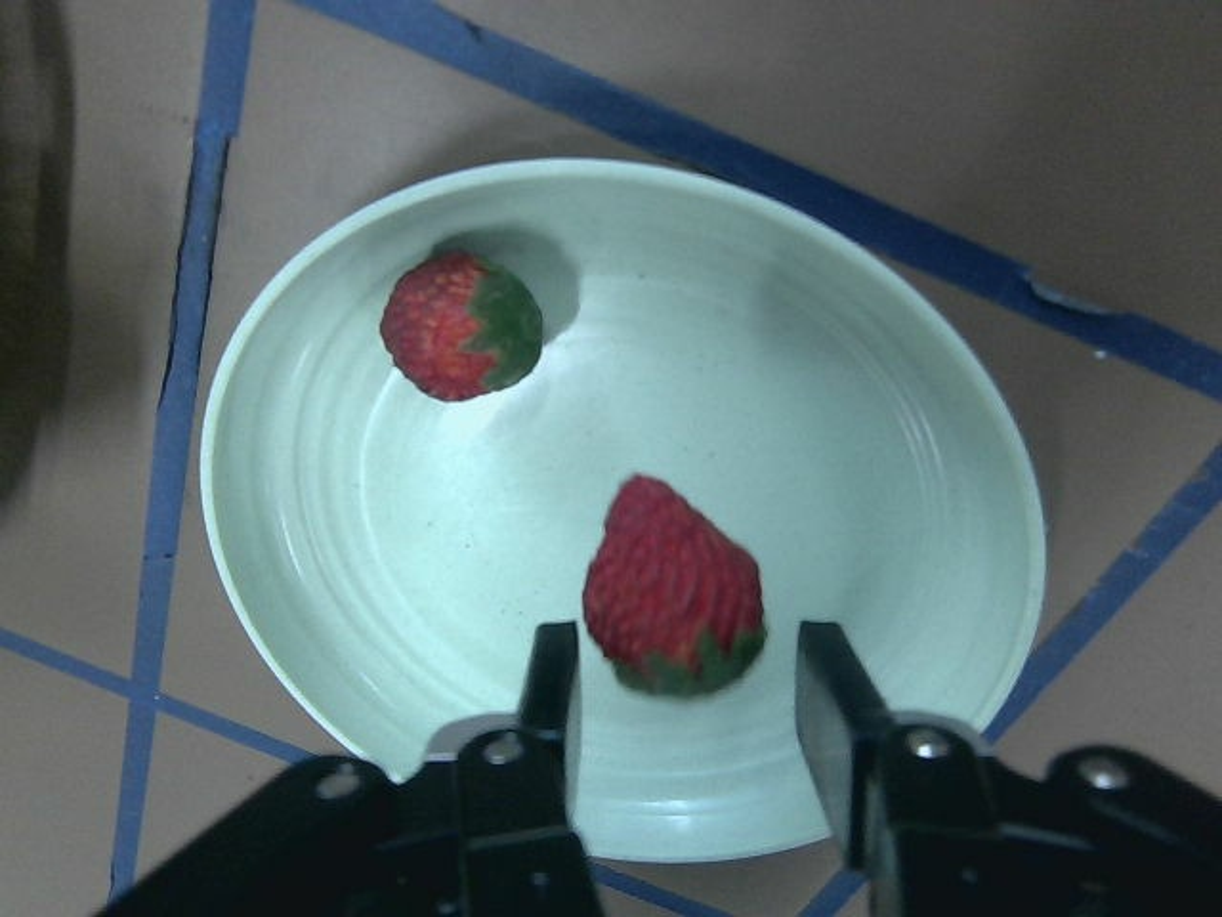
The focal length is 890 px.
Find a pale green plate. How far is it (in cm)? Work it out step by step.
Position in the image: (736, 354)
Endpoints: (228, 349), (1022, 659)
Size in pixels = √((1022 − 228)² + (659 − 349)²) = 852 px
Real size ≈ 18.8 cm
Distance = focal length × real size / size in pixels = 890 × 18.8 / 852 = 19.6 cm
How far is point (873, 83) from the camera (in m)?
0.172
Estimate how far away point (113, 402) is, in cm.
24.0
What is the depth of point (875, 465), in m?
0.201
